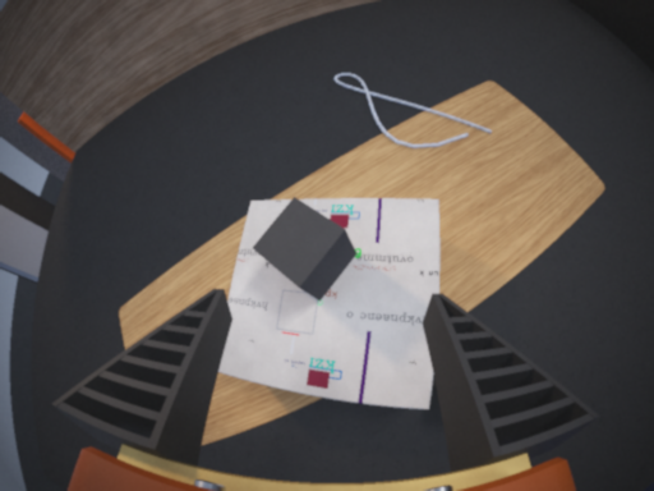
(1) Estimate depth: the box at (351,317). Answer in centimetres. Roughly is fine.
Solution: 19 cm
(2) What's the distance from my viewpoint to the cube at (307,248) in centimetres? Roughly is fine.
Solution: 17 cm
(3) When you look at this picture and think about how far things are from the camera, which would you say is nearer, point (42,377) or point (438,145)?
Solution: Point (438,145)
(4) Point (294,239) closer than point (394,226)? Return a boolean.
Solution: True
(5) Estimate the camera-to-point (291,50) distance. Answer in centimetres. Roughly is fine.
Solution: 45 cm
